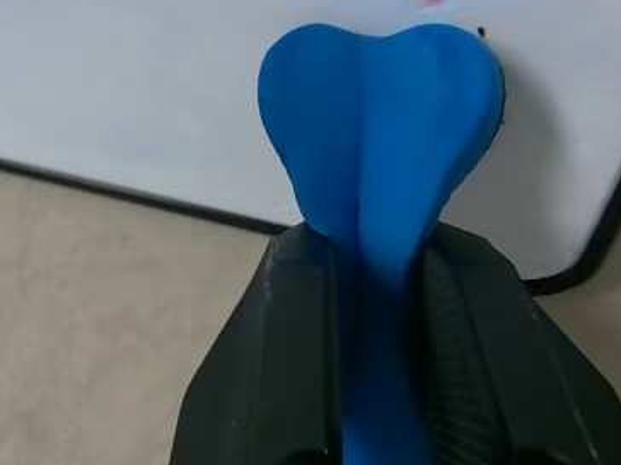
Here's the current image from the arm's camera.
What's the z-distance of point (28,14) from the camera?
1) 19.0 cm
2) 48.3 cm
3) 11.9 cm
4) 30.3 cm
3
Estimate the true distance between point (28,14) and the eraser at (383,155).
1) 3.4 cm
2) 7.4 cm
2
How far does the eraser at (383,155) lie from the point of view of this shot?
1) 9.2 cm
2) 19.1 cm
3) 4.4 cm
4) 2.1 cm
1
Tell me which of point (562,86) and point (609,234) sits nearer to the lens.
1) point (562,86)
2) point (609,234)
1
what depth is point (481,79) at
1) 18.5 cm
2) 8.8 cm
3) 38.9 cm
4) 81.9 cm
2
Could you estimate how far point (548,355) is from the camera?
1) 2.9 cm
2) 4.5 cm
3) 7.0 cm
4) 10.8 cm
3
